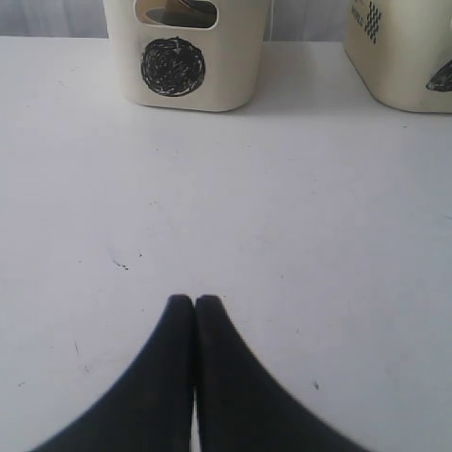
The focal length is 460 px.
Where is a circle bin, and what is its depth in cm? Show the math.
Position in the image: (199, 63)
Edge pixels: (116, 55), (259, 55)
Size in pixels = 259 - 116 = 143 px
Real size: about 14.7 cm
Depth = focal length * real size / size in pixels = 460 * 14.7 / 143 = 47.3 cm
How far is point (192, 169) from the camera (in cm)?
42.5
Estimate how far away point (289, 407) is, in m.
0.07
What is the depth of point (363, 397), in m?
0.25
